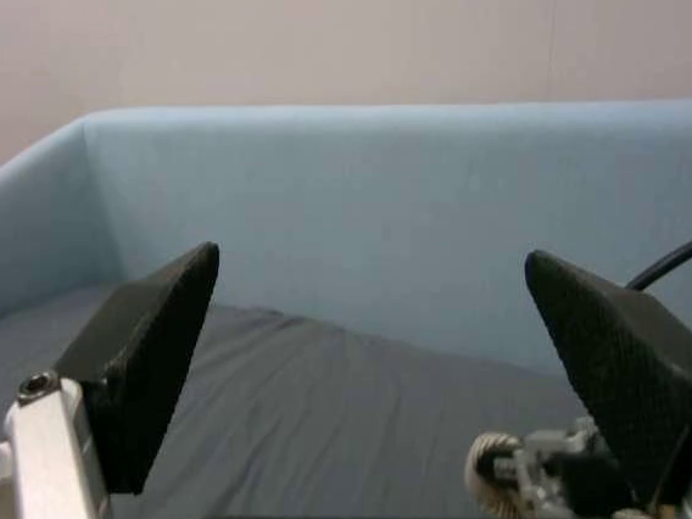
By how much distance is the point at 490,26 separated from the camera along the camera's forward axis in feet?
2.737

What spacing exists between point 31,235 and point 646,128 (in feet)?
4.394

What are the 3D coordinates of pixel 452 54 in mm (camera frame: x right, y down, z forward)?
(233, -336, 870)

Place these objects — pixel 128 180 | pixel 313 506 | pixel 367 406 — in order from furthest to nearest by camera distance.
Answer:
pixel 128 180, pixel 367 406, pixel 313 506

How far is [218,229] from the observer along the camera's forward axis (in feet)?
3.271

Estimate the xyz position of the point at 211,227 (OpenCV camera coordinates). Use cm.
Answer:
(-34.3, -6.1, 100.6)

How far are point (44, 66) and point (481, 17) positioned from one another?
1.372 metres

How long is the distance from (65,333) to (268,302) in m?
0.440

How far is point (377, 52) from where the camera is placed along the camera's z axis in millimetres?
925

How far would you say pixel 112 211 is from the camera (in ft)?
3.707

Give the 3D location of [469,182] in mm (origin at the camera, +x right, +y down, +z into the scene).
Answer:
(238, -111, 766)

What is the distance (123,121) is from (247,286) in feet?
1.641

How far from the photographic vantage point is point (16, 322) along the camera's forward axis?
0.896m

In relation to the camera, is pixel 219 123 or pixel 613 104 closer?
pixel 613 104

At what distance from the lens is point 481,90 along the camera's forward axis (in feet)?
2.834

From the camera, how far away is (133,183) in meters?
1.082

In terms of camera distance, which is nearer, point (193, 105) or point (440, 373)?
point (440, 373)

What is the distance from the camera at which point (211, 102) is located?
1.108 m

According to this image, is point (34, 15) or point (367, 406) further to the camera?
point (34, 15)

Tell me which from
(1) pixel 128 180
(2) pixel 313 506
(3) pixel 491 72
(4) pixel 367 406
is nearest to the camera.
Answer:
(2) pixel 313 506

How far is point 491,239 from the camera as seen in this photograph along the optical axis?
76.7 centimetres

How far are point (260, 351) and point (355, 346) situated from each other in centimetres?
18.2

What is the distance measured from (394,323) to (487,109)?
0.376 m
